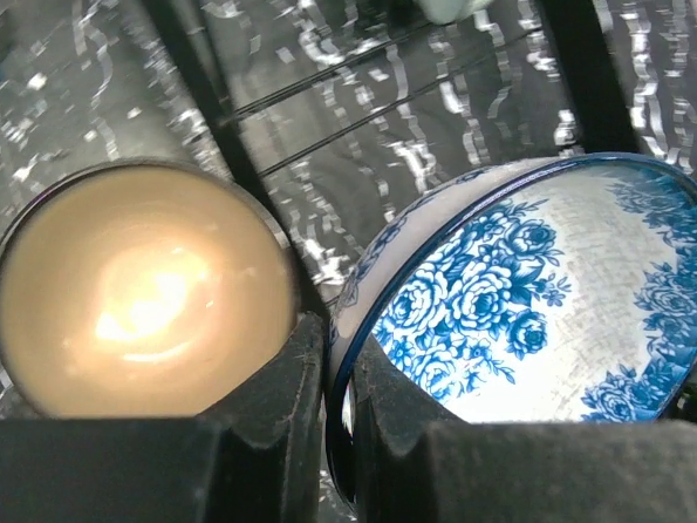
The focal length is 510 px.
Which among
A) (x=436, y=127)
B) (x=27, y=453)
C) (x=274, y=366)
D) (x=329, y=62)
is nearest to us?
(x=27, y=453)

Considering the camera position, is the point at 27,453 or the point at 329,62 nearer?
the point at 27,453

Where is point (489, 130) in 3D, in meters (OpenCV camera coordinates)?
(0.112, -0.104, 0.404)

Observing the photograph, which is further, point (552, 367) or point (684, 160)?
point (684, 160)

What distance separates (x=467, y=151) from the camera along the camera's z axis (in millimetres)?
395

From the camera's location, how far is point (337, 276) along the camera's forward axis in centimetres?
34.6

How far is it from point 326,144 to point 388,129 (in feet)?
0.17

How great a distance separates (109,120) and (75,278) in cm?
10.1

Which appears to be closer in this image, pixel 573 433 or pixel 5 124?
pixel 573 433

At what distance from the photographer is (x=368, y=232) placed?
0.36 meters

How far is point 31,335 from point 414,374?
6.05 inches

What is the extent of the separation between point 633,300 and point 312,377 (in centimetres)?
11.8

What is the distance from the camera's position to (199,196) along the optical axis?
0.23m

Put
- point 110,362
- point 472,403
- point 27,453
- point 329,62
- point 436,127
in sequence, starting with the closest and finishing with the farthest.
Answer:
point 27,453
point 472,403
point 110,362
point 329,62
point 436,127

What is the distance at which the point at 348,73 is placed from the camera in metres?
0.35

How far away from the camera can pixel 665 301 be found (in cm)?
15.7

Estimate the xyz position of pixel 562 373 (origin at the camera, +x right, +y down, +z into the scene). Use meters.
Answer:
(0.073, 0.038, 0.171)

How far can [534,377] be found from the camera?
17.2cm

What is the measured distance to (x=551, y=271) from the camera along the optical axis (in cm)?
16.5

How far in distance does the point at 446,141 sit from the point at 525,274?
241 millimetres

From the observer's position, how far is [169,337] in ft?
0.85

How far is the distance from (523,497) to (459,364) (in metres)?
0.14

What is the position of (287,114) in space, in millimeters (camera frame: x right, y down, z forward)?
(-39, -95, 327)
